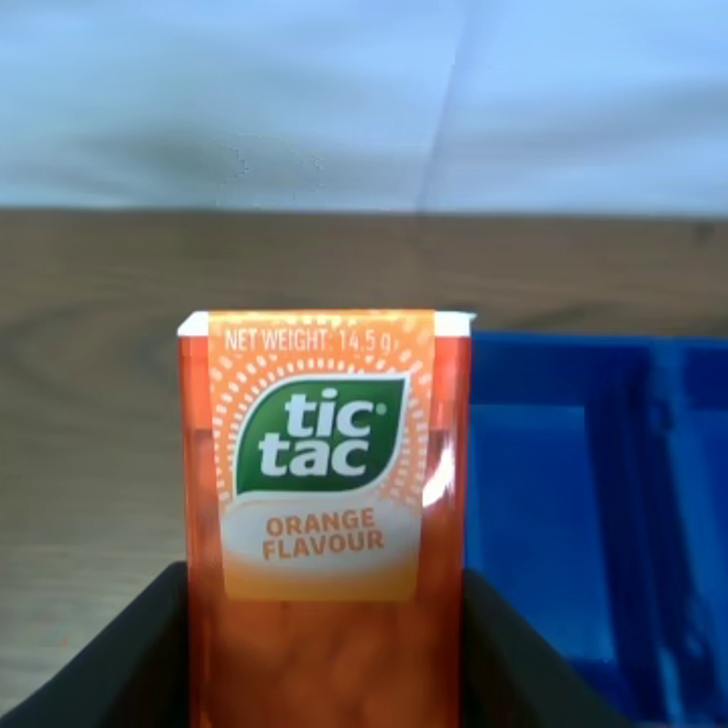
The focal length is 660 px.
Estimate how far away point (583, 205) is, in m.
0.415
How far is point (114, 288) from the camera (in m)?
0.399
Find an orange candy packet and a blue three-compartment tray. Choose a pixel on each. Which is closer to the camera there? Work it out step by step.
Orange candy packet: at (322, 391), depth ≈ 7.9 cm
Blue three-compartment tray: at (704, 542), depth ≈ 26.6 cm
Compare the depths: 7.9 < 26.6
Closer: orange candy packet
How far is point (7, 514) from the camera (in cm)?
34.8
